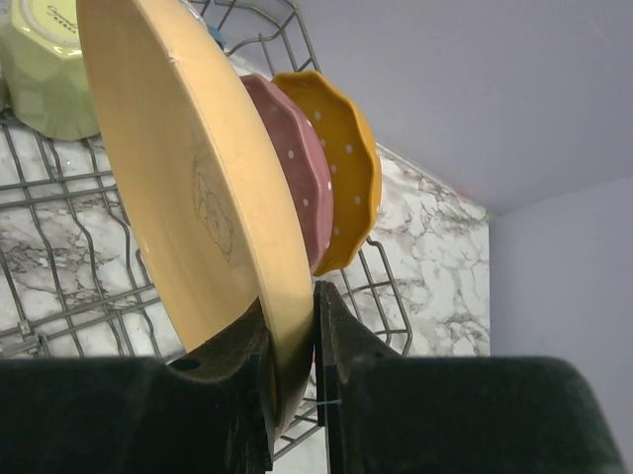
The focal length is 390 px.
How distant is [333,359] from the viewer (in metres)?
0.075

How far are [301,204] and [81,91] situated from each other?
0.616 feet

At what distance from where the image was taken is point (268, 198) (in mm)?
95

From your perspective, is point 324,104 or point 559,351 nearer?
point 324,104

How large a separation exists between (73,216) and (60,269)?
0.157 feet

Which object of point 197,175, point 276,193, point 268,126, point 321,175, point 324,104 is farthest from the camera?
point 324,104

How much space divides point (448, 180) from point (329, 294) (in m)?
0.623

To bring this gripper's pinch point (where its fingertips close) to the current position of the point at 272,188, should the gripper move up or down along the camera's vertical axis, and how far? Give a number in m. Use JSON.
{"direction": "up", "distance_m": 0.032}

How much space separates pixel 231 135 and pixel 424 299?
0.549 m

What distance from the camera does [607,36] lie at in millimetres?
403

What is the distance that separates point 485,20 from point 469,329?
0.454 meters

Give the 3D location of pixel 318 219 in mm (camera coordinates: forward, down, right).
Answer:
(281, -15, 0)

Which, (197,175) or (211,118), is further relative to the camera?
(197,175)

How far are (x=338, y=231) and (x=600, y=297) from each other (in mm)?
472

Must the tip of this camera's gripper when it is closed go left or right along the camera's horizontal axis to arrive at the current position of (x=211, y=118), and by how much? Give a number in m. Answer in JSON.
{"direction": "left", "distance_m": 0.019}

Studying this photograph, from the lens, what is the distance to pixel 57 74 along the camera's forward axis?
271mm

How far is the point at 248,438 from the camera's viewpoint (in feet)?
0.222

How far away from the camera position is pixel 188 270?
226 mm

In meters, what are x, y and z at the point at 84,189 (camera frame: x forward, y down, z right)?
(0.360, -0.048, -0.220)

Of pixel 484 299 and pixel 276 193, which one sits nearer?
pixel 276 193

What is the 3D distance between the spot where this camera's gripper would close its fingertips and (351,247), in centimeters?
20.1

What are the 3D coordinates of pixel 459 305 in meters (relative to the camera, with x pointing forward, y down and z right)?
(0.639, 0.109, 0.231)

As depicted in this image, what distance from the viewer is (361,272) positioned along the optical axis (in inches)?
21.02

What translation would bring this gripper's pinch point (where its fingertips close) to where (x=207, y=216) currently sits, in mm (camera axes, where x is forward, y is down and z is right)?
(40, -31, -49)

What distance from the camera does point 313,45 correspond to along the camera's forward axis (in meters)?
0.475

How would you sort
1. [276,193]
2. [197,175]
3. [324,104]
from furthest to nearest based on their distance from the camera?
[324,104] > [197,175] > [276,193]

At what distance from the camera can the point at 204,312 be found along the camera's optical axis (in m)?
0.222
